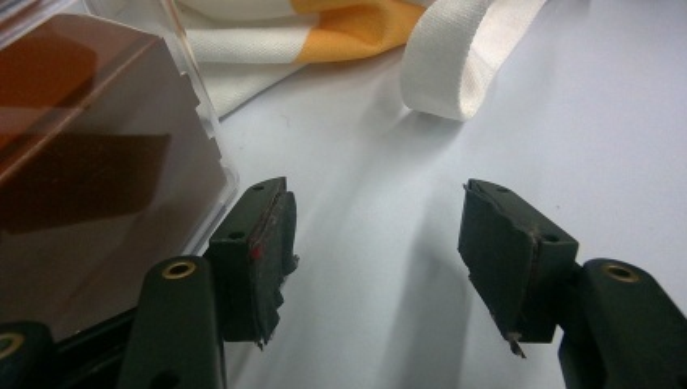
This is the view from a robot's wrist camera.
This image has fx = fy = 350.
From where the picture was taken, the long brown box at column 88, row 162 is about 67 millimeters away.
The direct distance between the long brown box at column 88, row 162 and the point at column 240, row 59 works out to 77 millimeters.
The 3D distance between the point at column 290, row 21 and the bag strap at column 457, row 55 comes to 66 millimeters.
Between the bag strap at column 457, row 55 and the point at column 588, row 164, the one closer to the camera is the bag strap at column 457, row 55.
